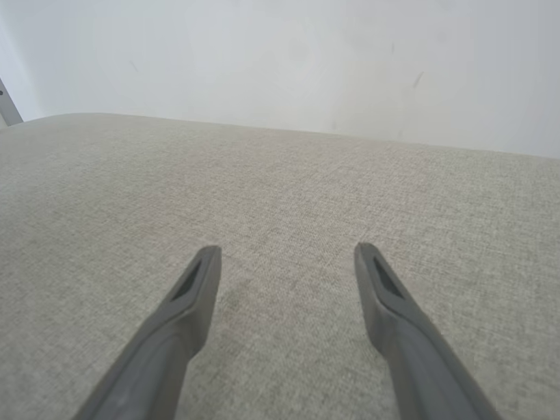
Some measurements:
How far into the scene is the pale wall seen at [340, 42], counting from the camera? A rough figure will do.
about 17 inches
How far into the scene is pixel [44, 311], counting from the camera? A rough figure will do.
about 5 inches
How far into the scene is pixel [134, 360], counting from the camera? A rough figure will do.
about 3 inches
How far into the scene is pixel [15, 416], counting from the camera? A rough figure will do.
about 4 inches
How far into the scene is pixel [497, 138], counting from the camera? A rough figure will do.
about 15 inches
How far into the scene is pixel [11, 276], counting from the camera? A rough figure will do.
about 6 inches
